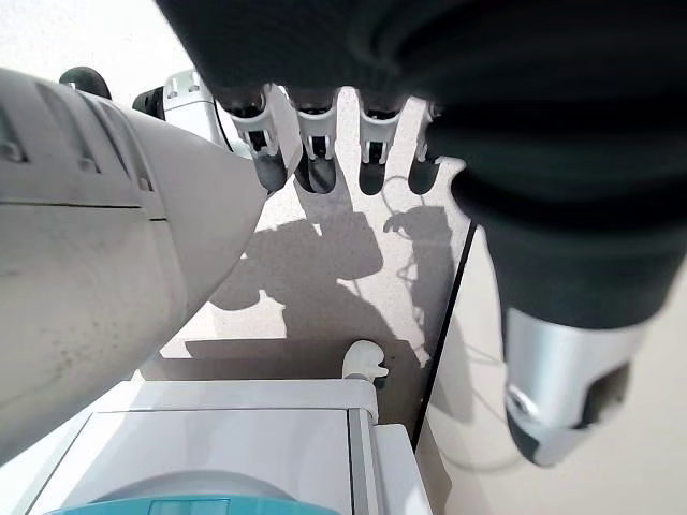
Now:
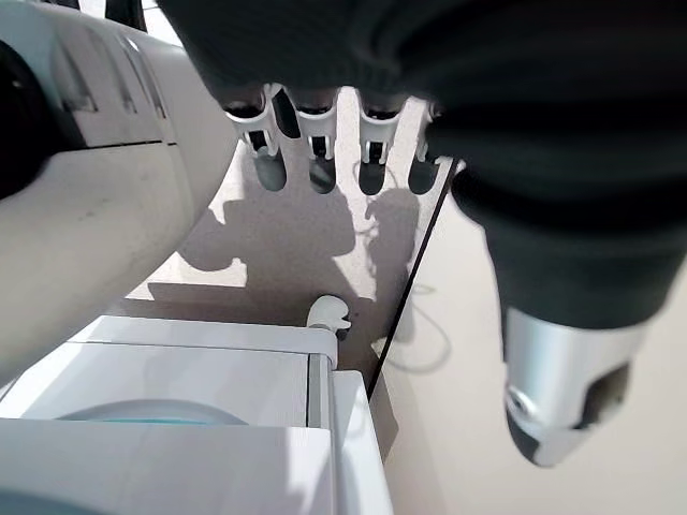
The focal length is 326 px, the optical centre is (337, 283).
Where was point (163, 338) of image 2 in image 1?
[201, 400]
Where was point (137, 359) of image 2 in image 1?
[177, 426]
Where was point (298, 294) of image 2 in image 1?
[331, 342]
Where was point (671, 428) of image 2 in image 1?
out of view
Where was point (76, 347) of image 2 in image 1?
[119, 416]
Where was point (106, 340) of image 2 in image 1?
[145, 408]
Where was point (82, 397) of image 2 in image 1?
[125, 472]
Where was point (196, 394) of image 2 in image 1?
[235, 462]
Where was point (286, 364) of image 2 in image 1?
[323, 422]
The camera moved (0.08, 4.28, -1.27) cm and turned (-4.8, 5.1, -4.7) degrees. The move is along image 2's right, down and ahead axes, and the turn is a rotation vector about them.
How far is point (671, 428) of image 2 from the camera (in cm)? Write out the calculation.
In image 1: out of view, so can't triangulate
Depth by eye: about 26.1 cm
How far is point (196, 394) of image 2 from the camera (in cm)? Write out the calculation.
In image 1: (235, 462)
Lens distortion: small
Corrected for the turn = (235, 462) rotated by (4.8, -5.1, 4.7) degrees = (194, 423)
Disparity in y = 423 - 394 = 29 px
Pixels from centre = 423 - 283 = 140 px
Depth = (focal length * move down - pixels from centre * move ahead) / disparity = (326 * 4.28 - 140 * (-1.27)) / 29 = (1395.28 - (-177.8)) / 29 = 1573.08 / 29 = 54.2 cm
